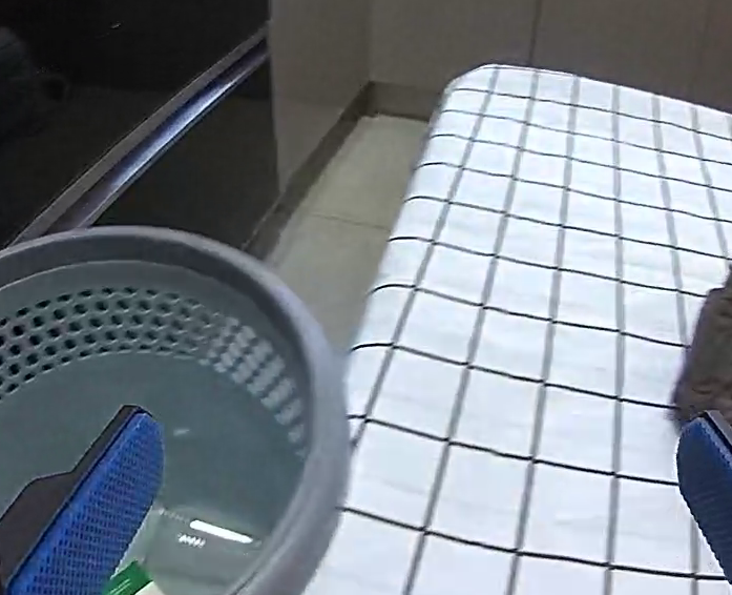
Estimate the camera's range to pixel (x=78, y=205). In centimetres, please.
56.1cm from the camera.
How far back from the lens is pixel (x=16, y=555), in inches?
Maybe 2.9in.
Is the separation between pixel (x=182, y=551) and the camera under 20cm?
no
